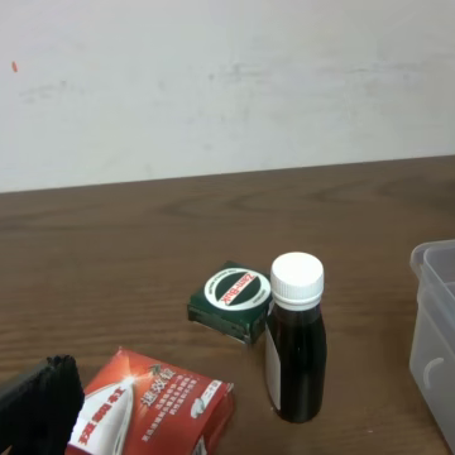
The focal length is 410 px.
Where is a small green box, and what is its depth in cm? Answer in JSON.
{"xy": [229, 303], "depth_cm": 33.5}
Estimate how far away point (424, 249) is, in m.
0.251
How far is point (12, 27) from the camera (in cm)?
47.8
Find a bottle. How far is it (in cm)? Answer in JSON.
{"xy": [296, 333], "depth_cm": 23.5}
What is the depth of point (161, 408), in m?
0.241
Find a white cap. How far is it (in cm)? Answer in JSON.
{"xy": [296, 273], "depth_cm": 22.6}
